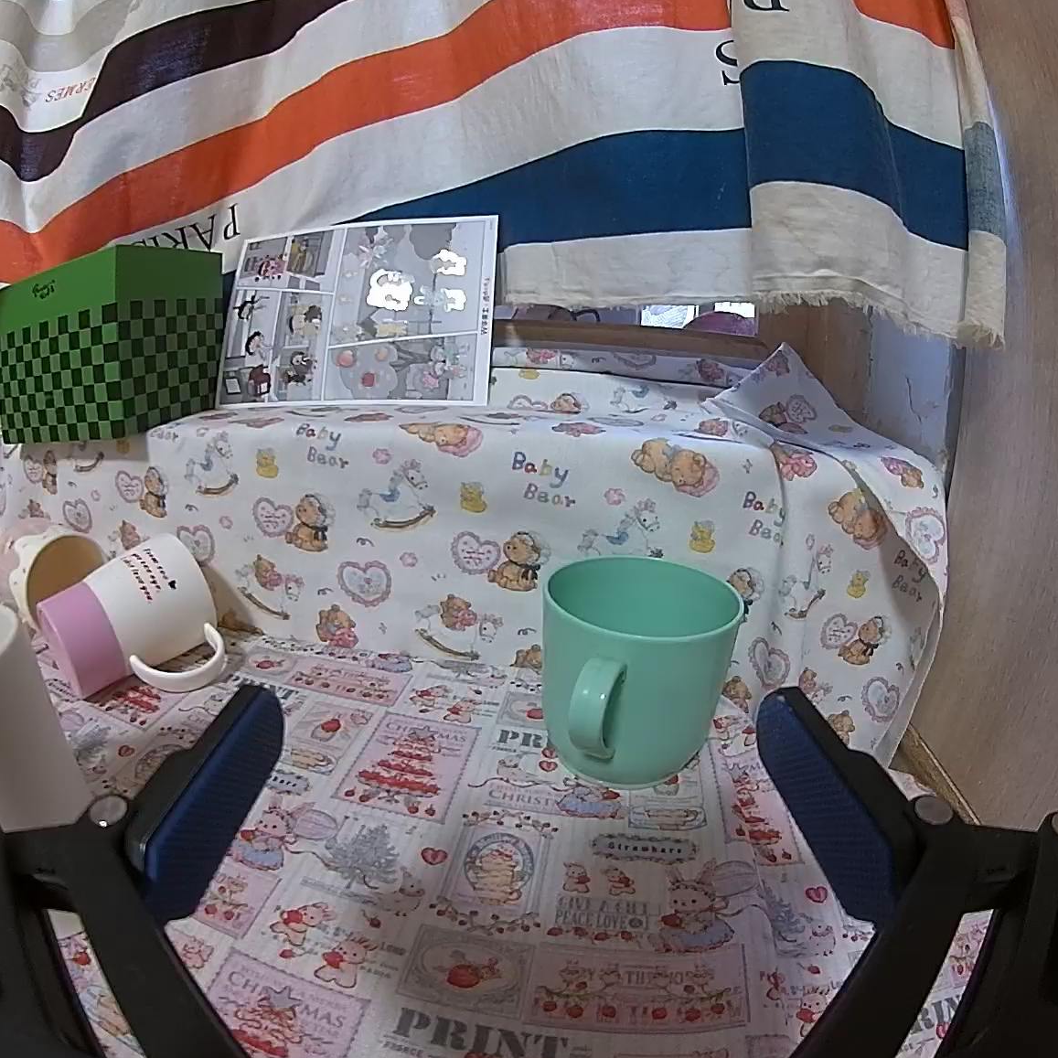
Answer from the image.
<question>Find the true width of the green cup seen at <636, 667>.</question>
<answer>approx. 81 mm</answer>
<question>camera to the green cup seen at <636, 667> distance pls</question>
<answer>approx. 209 mm</answer>
